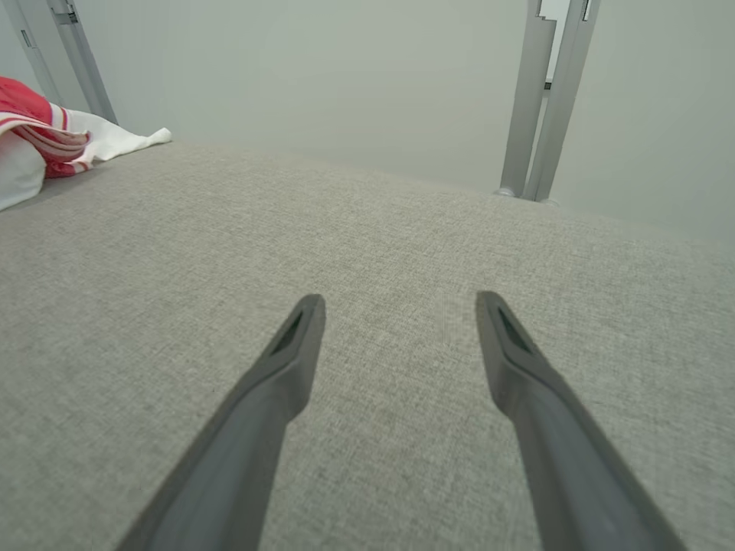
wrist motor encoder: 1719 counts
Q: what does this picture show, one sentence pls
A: An open two-finger gripper over a plain grey-beige textured surface, with a red and white cloth off to the left and pale panels behind.
Q: The grey metal frame post @ [539, 99] closer than 27 cm to the lens? Reply YES or NO.
A: NO
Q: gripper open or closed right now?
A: It's open, with a clear gap between the two fingers.
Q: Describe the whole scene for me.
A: The view looks across a flat, grey-beige surface with a woven fabric look, with two grey gripper fingers reaching in from the bottom. A crumpled red and white cloth lies at the left edge. Pale panels and grey metal frame posts stand behind the surface.
Q: I'm trying to figure out if point [236, 450] or point [658, 332] is closer to the camera. Which?
A: Point [236, 450] is nearer the lens.
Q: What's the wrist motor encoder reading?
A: 1719 counts
Q: How far away from the viewer does point [202, 410] sit (cm)?
A: I'd say 13.1 cm.
